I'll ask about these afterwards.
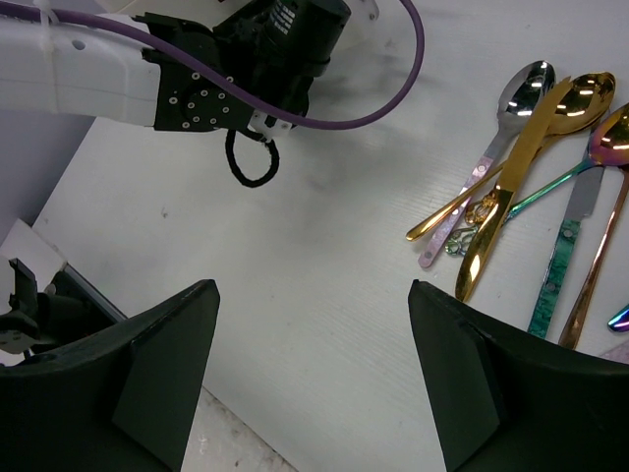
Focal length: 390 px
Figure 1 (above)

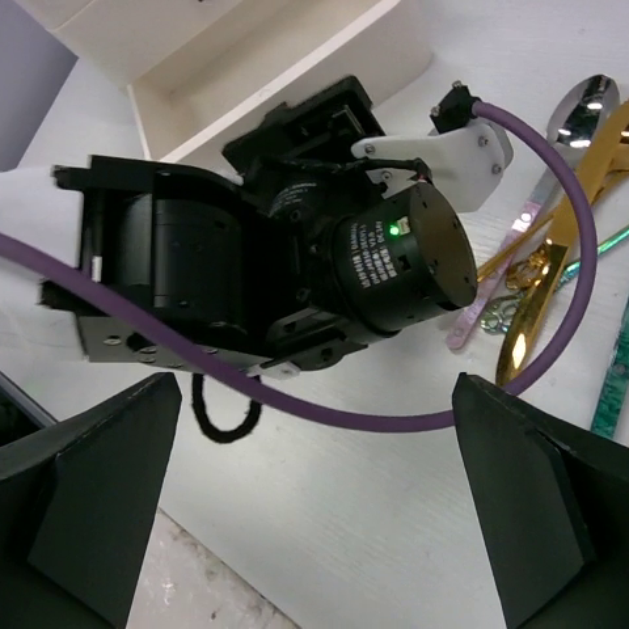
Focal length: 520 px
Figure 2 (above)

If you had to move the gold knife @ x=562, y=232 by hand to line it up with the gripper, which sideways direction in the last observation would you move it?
Left.
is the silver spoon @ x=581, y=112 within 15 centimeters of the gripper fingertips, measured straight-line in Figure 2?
No.
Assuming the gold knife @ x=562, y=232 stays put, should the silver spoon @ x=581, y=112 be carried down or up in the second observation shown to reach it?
Down.
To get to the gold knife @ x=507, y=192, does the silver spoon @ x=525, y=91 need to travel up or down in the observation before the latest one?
Down.
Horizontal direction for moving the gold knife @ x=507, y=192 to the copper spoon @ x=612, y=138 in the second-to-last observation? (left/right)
Right.
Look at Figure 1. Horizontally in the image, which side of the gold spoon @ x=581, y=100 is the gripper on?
Left.
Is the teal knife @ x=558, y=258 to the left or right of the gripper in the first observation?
Right.
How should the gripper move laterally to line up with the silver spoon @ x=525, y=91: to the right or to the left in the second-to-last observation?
Right.
